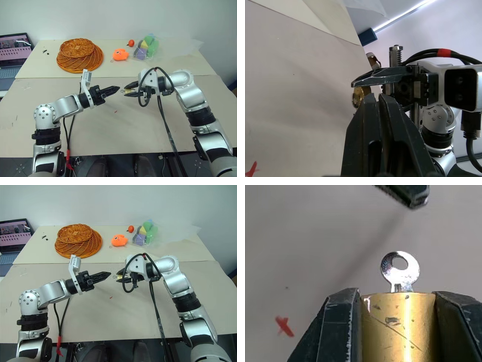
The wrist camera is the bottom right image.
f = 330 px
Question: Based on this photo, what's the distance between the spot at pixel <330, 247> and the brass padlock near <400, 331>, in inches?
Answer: 6.4 in

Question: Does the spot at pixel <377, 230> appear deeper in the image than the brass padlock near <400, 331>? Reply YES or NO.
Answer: YES

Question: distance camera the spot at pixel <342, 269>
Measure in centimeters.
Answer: 23.9 cm

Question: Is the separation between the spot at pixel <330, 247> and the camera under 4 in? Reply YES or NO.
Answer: NO

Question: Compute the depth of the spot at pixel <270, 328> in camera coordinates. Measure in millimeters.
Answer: 201 mm

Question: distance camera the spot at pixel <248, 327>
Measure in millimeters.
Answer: 197 mm

